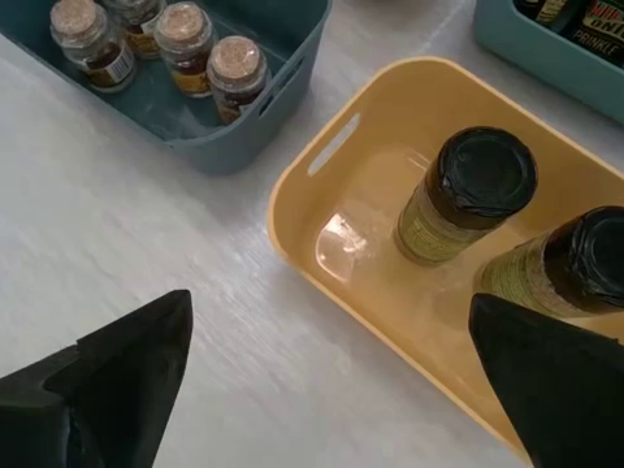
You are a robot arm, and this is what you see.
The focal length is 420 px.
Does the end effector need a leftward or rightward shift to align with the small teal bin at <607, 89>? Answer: right
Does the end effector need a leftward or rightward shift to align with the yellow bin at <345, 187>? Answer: right
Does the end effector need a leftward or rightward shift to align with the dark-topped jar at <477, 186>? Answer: right
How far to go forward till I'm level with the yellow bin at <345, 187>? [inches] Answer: 7 inches
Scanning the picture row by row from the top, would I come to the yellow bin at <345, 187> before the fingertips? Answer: yes
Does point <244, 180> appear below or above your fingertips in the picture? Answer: above
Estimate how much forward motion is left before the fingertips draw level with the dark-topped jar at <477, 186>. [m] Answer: 0.08 meters
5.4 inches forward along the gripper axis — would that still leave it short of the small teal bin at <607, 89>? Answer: yes
